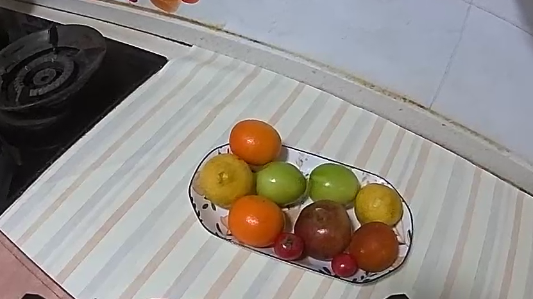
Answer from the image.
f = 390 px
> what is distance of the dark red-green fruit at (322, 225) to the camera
Approximately 0.402 metres.
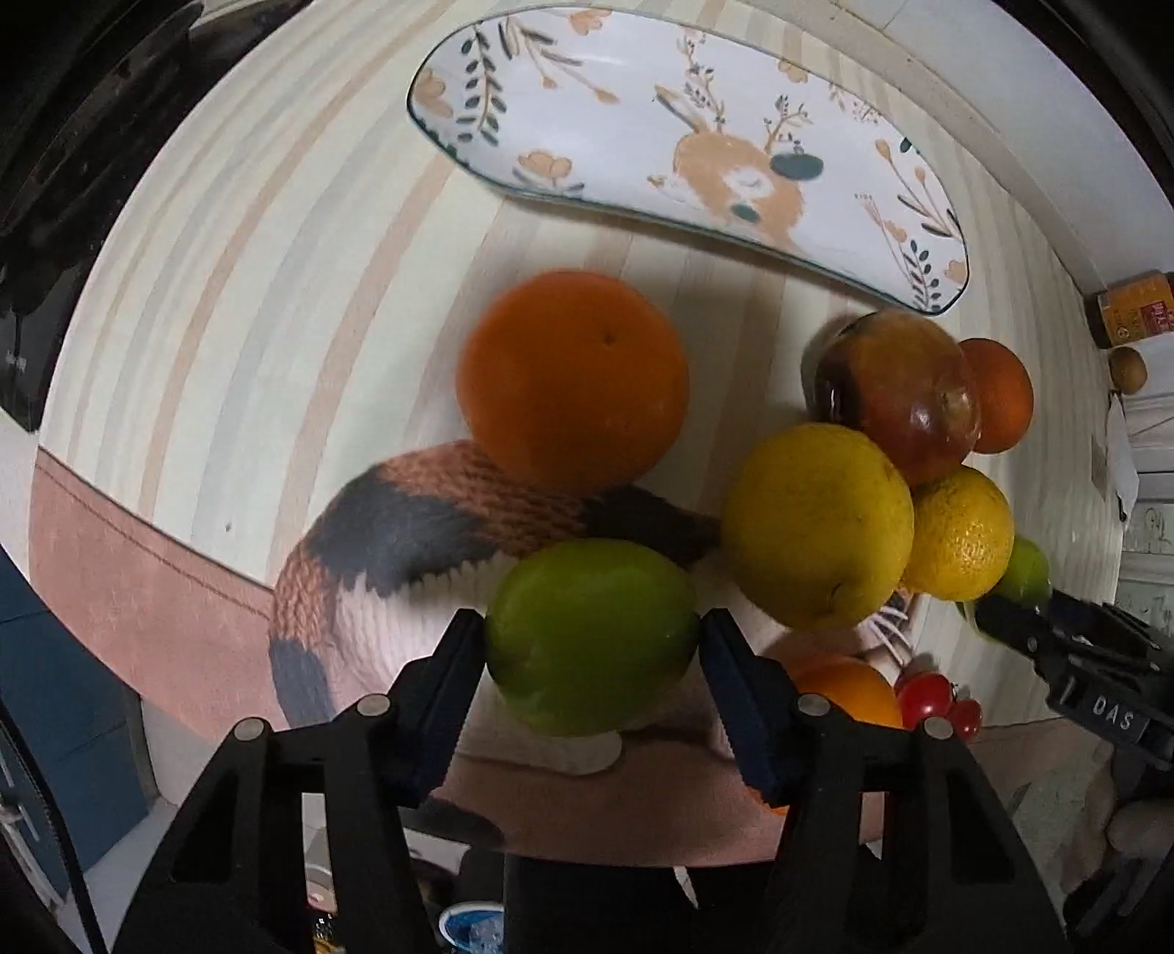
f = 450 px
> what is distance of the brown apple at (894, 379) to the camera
Approximately 0.113 metres.
